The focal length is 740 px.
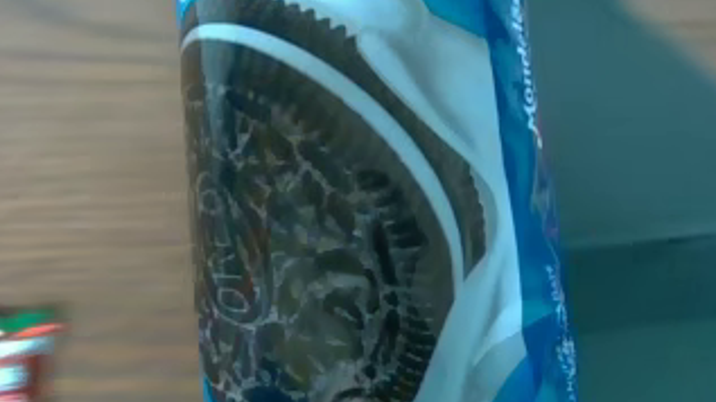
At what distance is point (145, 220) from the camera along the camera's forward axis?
29.4 cm

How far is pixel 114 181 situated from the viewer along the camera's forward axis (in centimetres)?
30.1

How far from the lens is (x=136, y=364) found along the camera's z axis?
0.266m

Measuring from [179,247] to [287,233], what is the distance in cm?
22.5

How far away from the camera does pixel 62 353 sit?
10.46 inches

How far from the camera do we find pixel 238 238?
7.6cm

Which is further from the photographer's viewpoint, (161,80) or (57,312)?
(161,80)

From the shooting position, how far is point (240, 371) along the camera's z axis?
74 mm

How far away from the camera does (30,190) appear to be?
0.296 metres

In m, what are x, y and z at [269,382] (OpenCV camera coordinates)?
(-0.009, 0.018, 0.073)

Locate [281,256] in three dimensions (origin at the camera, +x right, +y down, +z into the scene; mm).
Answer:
(-8, 6, 74)

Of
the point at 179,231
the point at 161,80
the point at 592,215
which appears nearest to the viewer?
the point at 592,215

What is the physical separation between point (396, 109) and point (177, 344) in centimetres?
21.8

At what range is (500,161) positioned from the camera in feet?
0.244

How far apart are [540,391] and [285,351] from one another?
0.025 m

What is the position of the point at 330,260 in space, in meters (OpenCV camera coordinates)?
(-0.003, 0.006, 0.073)

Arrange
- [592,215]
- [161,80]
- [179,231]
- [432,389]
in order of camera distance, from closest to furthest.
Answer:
[432,389], [592,215], [179,231], [161,80]

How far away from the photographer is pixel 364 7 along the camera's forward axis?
0.248 ft

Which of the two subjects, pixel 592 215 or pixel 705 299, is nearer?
pixel 592 215

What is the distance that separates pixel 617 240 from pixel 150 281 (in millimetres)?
171

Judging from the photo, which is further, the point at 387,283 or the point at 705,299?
the point at 705,299

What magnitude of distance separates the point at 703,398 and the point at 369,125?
255mm
